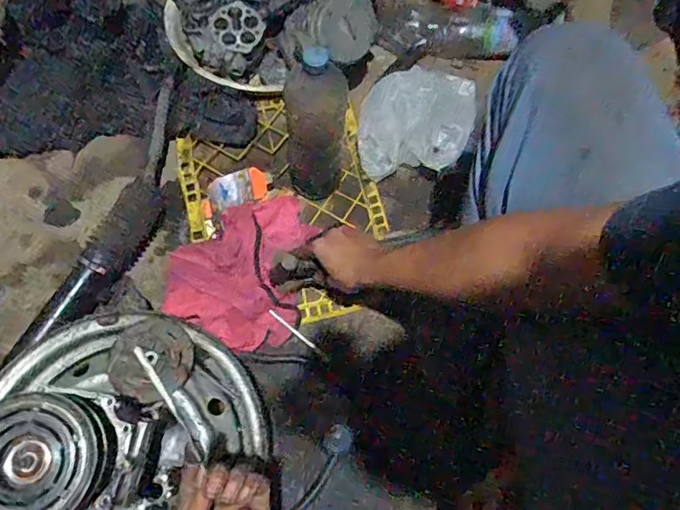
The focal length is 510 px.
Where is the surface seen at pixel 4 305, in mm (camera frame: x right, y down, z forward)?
(-520, 77, 789)

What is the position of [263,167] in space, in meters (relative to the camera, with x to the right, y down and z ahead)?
(-0.130, -0.148, 0.851)

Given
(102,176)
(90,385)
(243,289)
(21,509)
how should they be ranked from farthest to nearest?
(102,176), (243,289), (90,385), (21,509)

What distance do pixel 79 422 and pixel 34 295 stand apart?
0.455 m

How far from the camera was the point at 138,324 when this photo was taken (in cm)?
64.4

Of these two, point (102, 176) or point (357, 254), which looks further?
point (102, 176)

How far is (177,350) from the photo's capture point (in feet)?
2.059

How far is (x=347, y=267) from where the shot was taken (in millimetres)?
620

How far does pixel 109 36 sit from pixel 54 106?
6.07 inches

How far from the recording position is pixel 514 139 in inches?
19.55

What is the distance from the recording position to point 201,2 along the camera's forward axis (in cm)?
87.5

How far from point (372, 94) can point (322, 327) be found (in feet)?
1.397

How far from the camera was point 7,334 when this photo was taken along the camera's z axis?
0.782 metres

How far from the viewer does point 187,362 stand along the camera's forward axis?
24.74 inches

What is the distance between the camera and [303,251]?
0.699 m

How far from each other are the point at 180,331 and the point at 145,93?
469mm

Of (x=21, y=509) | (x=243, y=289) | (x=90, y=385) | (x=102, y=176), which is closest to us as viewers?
(x=21, y=509)

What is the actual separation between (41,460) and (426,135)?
686 millimetres

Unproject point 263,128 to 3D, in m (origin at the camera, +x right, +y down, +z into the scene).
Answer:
(-0.134, -0.222, 0.881)

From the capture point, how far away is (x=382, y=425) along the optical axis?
717 mm

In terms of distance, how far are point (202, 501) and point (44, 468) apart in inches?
5.50

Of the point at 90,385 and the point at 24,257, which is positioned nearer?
the point at 90,385

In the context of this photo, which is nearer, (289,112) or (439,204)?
(439,204)
